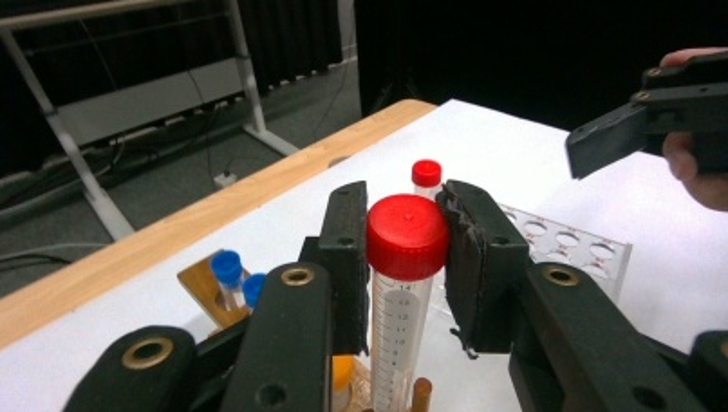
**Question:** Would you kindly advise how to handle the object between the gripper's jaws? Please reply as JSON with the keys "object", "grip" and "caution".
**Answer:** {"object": "clear tube with a red cap", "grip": "hold it gently but firmly from both sides and keep it upright", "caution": "avoid squeezing too hard or knocking the nearby tubes"}

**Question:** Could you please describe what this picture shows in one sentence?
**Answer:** A black gripper holds a clear, graduated tube with a red cap above a white-covered table, with more capped tubes, a clear rack with round holes and a hand holding another black device nearby.

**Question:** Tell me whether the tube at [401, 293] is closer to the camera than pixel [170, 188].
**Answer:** Yes

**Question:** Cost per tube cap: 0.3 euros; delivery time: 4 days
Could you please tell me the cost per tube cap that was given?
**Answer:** The cost given is 0.3 euros per tube cap.

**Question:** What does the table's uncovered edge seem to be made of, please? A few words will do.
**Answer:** Light-coloured wood

